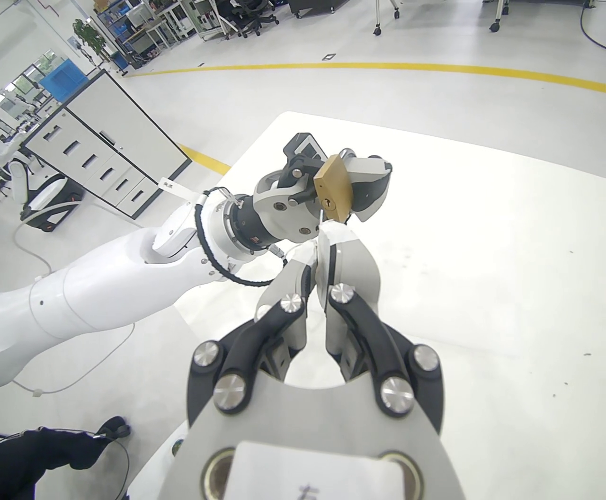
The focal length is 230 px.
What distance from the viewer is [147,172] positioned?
2.05m

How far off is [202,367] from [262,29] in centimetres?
541.6

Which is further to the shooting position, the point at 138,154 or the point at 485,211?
the point at 138,154

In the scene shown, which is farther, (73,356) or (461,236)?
(73,356)

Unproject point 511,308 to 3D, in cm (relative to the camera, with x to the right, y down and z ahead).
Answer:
(26.3, 9.1, 28.4)

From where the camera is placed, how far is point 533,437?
0.725 feet

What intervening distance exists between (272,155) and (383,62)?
82.51 inches

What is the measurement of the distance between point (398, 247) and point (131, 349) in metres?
1.81

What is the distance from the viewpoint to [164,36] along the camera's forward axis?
4546 millimetres

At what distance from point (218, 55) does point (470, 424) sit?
5.41 metres

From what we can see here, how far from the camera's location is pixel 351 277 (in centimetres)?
10.0

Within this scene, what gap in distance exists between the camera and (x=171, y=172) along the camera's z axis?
221.3 cm

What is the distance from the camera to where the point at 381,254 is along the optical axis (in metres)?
0.38

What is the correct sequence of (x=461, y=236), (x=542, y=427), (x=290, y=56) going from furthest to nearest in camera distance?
(x=290, y=56)
(x=461, y=236)
(x=542, y=427)

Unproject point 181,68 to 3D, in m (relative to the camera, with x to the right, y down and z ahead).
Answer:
(-2.548, -3.382, 4.208)

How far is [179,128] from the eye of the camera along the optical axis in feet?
9.37

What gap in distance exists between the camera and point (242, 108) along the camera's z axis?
251.0cm
